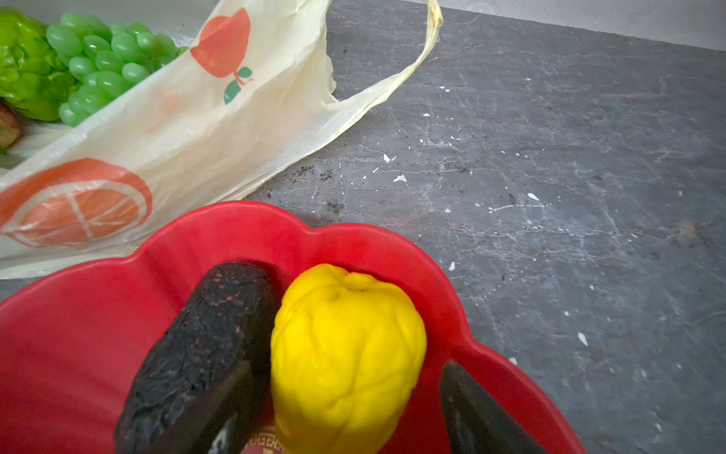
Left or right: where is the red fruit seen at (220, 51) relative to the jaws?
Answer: Left
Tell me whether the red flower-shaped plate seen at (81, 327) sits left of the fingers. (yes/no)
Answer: Yes
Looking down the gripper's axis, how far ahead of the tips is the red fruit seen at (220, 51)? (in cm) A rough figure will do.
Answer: 10 centimetres
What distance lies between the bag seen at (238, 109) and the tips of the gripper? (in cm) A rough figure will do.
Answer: 14 centimetres
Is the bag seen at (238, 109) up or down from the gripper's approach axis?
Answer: Up
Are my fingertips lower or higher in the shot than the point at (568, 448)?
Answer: Higher
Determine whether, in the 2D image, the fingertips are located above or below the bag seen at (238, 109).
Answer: Below
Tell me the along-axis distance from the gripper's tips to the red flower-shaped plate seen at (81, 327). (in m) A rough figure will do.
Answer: 0.03 metres
